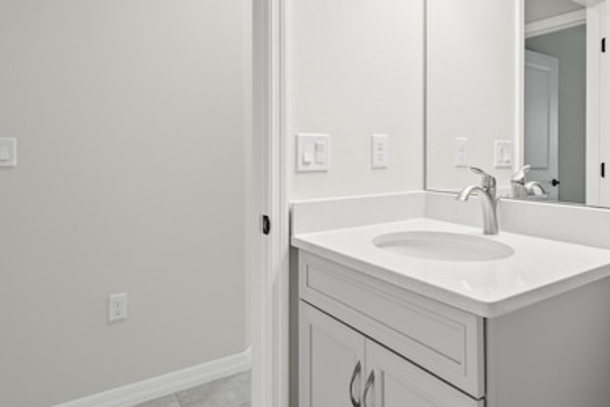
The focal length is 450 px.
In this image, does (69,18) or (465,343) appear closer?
(465,343)

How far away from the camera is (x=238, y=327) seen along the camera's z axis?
245cm

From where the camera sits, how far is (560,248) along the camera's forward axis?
1.09m

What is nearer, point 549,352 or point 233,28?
point 549,352

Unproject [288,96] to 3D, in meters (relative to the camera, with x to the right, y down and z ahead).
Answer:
(-0.04, -0.31, 1.32)

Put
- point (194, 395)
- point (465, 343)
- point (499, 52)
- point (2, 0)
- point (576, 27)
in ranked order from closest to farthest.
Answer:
point (465, 343), point (576, 27), point (499, 52), point (2, 0), point (194, 395)

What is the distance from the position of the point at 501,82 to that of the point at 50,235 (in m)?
1.85

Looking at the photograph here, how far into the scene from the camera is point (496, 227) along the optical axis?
4.19 feet

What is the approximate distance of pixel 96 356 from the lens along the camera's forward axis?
213 centimetres

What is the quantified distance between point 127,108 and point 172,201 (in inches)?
18.1

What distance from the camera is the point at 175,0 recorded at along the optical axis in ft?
7.13

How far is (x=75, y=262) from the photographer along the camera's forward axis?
2071 mm

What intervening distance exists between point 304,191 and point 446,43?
75cm

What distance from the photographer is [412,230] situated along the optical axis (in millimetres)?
1359

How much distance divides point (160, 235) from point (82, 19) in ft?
3.23

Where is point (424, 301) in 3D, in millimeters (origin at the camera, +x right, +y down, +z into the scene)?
(240, 192, 878)

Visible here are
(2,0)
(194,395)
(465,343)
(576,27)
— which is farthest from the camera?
(194,395)

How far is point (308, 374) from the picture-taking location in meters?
1.29

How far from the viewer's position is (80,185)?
206cm

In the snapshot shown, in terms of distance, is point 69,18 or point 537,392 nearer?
point 537,392

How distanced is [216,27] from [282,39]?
1.13m

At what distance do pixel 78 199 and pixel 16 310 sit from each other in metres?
0.48

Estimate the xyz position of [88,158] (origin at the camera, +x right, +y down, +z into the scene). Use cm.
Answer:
(-90, -20, 206)
